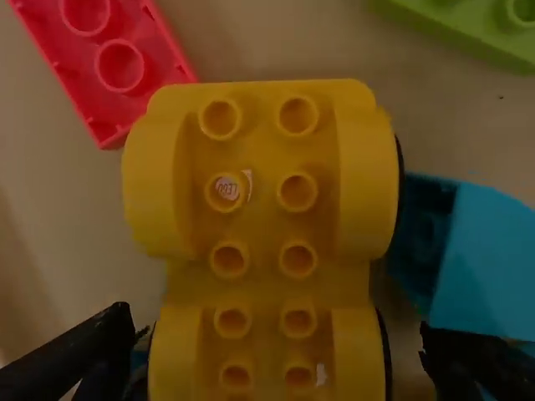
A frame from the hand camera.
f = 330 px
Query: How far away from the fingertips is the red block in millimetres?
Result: 88 millimeters
